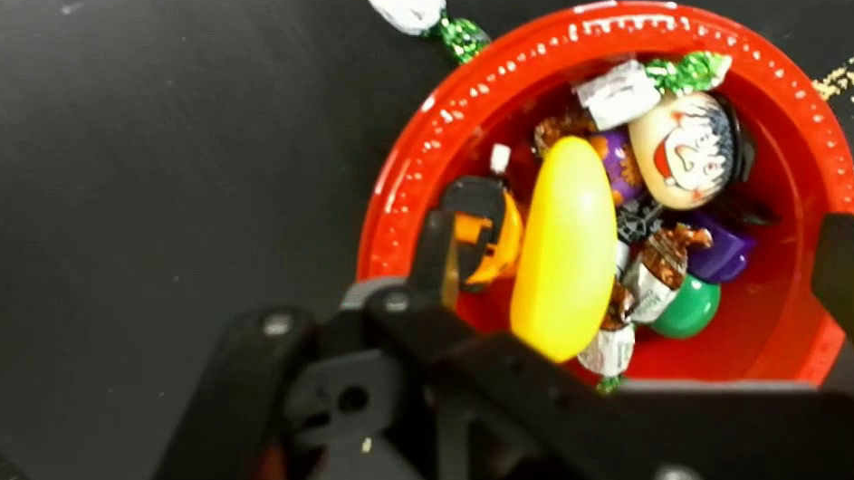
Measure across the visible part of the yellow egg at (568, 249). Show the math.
Actual size: about 2.8 cm
Edges: (523, 240), (613, 259)
Size in pixels = sqrt((613 - 523)^2 + (259 - 240)^2) = 92 px
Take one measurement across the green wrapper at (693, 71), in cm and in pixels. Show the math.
Actual size: about 2.3 cm
Edges: (651, 79), (729, 66)
Size in pixels = sqrt((729 - 651)^2 + (79 - 66)^2) = 79 px
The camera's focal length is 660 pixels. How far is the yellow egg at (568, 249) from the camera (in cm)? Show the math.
Depth = focal length * actual size / size in pixels = 660 * 2.8 / 92 = 20.1 cm
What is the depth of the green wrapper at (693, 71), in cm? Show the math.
Depth = focal length * actual size / size in pixels = 660 * 2.3 / 79 = 19.2 cm
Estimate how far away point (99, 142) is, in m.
0.227
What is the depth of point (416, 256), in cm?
13.3
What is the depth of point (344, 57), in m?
0.234
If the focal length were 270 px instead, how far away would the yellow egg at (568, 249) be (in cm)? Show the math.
Depth = focal length * actual size / size in pixels = 270 * 2.8 / 92 = 8.2 cm
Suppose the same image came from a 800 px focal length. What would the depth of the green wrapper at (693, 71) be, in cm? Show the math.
Depth = focal length * actual size / size in pixels = 800 * 2.3 / 79 = 23.3 cm
